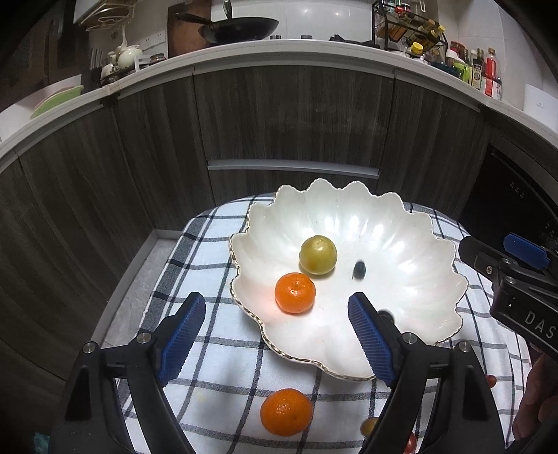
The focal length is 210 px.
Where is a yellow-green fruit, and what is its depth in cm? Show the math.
Position in the image: (318, 254)
Opposite edges: (318, 235), (318, 276)
Apparent span = 276 - 235 = 41 px
True span ~ 4.9 cm
Distance = focal length * true span / apparent span = 210 * 4.9 / 41 = 25.1 cm
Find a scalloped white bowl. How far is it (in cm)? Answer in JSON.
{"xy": [411, 244], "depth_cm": 27.0}
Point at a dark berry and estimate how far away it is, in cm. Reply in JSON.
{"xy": [359, 269], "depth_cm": 27.2}
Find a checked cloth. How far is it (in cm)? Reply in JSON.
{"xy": [210, 251], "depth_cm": 30.4}
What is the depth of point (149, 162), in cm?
69.8
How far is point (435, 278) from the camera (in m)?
0.219
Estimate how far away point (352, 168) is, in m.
0.635
